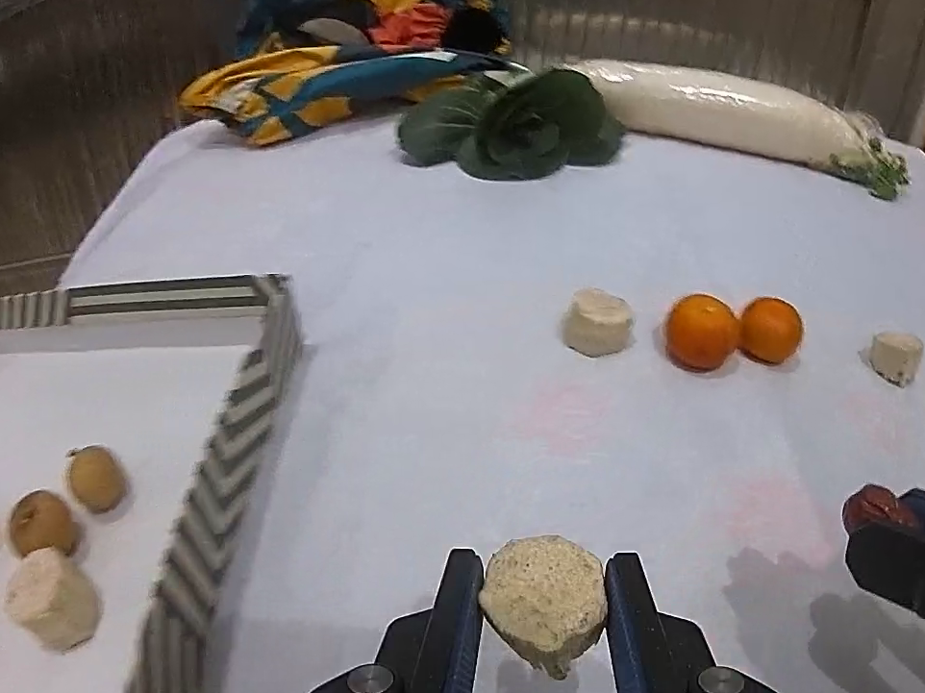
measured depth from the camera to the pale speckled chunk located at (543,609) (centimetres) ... 10.8
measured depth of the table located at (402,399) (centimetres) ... 22.9
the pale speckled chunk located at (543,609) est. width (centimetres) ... 2.7
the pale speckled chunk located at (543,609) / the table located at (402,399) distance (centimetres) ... 14.1
